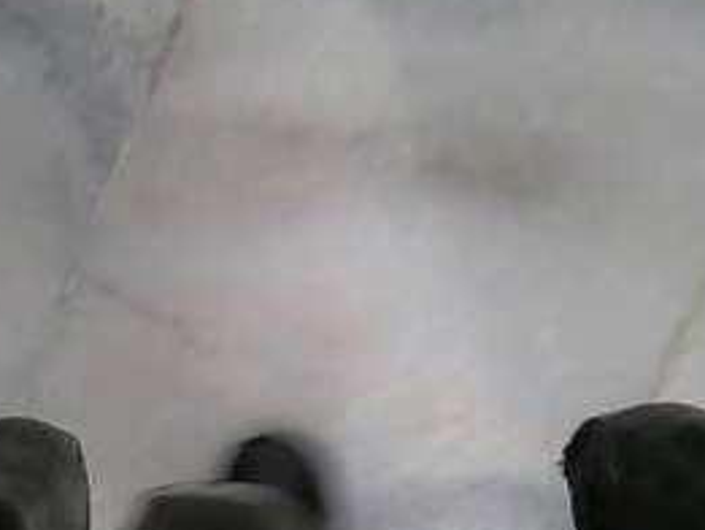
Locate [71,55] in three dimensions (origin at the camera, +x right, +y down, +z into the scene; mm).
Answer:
(-163, -123, 625)

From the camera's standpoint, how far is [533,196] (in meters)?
0.638

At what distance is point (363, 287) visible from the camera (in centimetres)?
63.0

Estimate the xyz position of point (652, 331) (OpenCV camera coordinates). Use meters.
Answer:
(0.164, 0.037, 0.639)

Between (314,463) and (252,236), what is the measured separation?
13.5 centimetres

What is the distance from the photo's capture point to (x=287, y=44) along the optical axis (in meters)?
0.632

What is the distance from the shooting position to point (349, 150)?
2.074 ft

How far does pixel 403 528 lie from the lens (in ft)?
2.045

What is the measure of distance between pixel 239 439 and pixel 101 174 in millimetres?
172

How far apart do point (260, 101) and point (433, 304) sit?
0.151 metres

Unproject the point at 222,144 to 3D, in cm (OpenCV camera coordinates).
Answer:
(-7.5, -7.0, 62.8)

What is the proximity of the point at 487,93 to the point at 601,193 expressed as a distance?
0.084m

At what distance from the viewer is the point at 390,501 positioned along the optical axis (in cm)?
62.4

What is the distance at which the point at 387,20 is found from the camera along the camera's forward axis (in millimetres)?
637

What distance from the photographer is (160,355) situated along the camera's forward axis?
2.036ft

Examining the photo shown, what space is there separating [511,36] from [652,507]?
1.882 feet

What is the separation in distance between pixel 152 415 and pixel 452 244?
0.196 meters

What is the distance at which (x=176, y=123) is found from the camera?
627 mm
